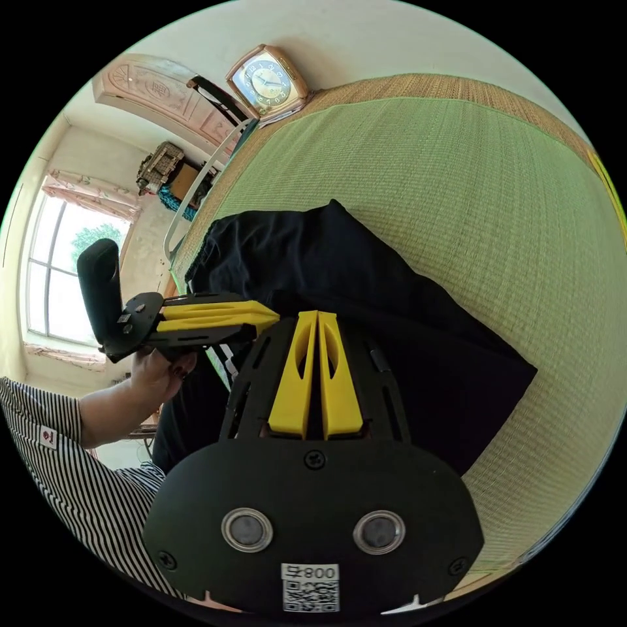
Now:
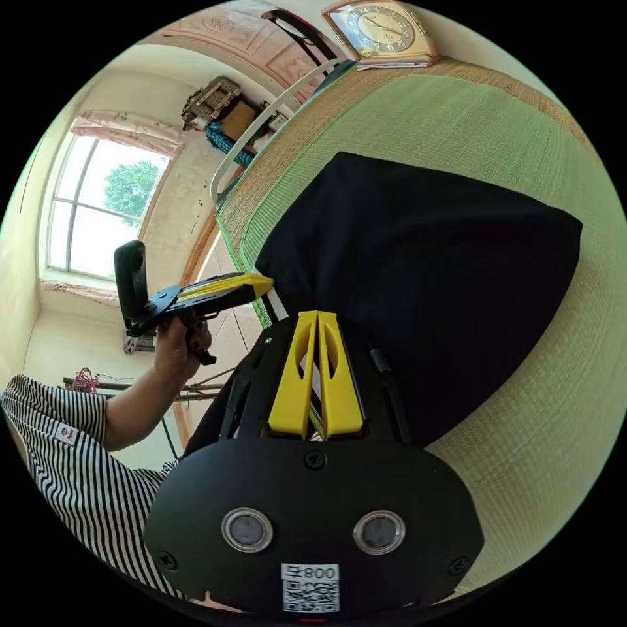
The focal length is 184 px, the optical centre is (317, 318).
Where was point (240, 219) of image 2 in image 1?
[186, 267]
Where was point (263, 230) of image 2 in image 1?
hidden
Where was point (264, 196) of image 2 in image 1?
[197, 247]
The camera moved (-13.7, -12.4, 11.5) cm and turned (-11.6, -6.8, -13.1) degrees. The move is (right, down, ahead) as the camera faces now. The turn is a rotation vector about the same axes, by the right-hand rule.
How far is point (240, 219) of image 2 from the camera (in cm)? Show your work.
Same point in image 1: (186, 267)
Lens distortion: too large to triangulate
Estimated depth ≈ 40.9 cm
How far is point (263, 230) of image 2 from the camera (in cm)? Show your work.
Same point in image 1: hidden, so can't triangulate
Estimated depth ≈ 32.5 cm
